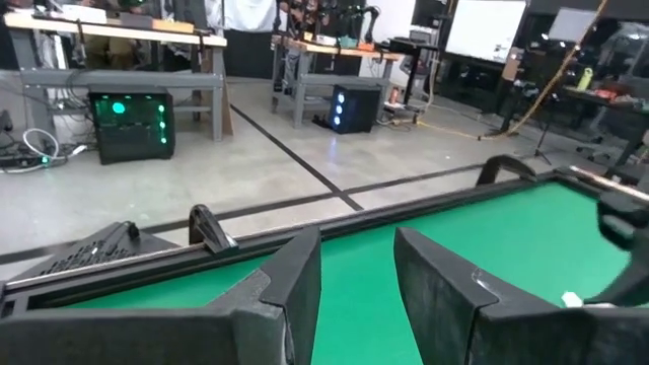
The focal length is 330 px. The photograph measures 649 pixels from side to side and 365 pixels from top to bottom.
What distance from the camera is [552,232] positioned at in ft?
1.589

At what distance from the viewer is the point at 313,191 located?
2.048 meters

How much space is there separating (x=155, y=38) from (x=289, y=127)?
145.5 centimetres

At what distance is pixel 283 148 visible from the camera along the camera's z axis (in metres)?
2.635

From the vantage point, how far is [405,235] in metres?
0.097

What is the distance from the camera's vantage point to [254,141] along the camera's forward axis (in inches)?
106.14

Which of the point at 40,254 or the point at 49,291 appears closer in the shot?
the point at 49,291

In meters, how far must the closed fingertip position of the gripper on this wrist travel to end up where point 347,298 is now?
0.224

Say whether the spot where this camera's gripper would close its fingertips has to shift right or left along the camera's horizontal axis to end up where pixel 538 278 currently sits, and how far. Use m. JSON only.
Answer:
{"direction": "right", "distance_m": 0.236}

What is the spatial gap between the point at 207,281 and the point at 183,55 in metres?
2.472

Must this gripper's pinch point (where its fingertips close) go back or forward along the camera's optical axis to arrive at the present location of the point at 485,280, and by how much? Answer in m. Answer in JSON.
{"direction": "back", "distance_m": 0.041}

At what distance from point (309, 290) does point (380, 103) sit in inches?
136.90

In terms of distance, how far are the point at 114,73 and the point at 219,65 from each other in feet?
2.203

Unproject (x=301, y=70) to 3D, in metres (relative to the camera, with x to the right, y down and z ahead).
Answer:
(-0.244, -1.083, 3.074)

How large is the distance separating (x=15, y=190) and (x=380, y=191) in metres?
2.019

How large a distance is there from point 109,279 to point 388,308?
24.8 centimetres

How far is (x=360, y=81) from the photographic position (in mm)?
3273

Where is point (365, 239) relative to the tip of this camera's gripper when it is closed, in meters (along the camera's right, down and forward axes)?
(0.037, 0.048, 0.299)

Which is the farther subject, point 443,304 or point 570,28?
point 570,28

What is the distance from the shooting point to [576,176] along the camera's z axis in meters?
0.716

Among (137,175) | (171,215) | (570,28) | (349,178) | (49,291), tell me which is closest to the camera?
(49,291)

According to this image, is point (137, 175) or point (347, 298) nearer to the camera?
point (347, 298)

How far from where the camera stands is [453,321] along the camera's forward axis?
6.6 cm

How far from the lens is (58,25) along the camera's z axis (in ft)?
5.600

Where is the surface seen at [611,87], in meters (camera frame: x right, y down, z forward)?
(2.988, -1.034, 3.410)

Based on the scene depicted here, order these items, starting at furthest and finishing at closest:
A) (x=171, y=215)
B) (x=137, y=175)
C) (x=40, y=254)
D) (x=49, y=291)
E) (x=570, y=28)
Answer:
1. (x=570, y=28)
2. (x=137, y=175)
3. (x=171, y=215)
4. (x=40, y=254)
5. (x=49, y=291)

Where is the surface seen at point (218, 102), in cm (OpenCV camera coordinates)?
(-82.6, -62.8, 247.6)
